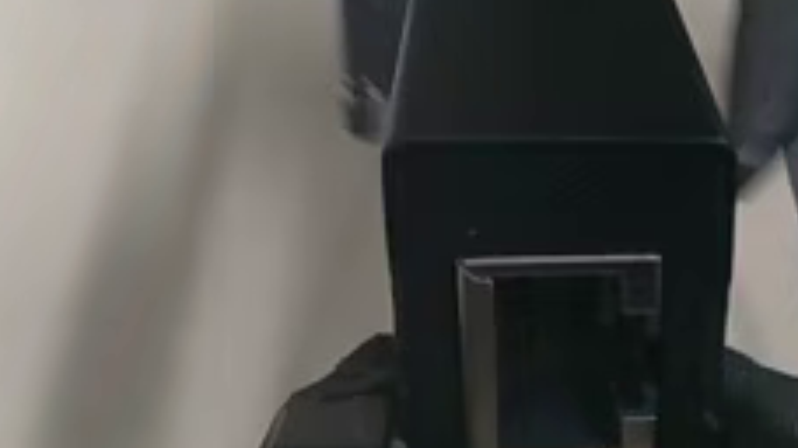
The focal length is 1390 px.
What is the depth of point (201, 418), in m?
0.23
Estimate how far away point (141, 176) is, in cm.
27.6
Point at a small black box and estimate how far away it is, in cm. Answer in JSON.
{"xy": [558, 162], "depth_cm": 7.9}
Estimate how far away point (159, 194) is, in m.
0.27
